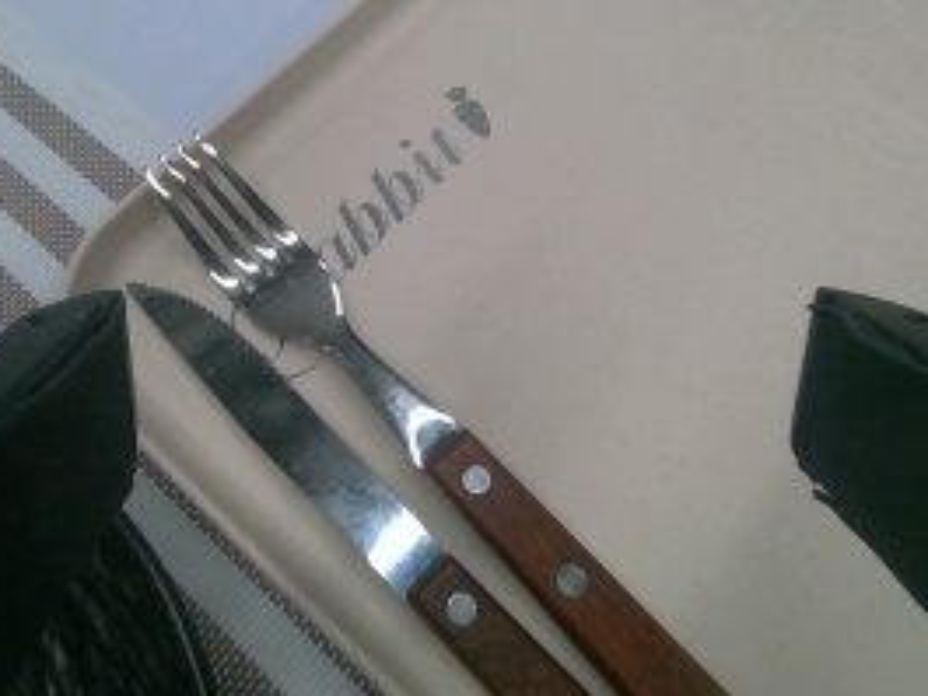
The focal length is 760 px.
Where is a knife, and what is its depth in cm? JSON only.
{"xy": [428, 578], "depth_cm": 15.7}
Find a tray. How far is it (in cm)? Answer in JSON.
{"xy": [726, 89], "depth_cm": 21.8}
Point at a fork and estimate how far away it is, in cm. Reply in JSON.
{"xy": [264, 267], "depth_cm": 20.2}
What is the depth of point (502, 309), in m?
0.192
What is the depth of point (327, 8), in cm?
25.0
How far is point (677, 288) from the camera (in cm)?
19.0
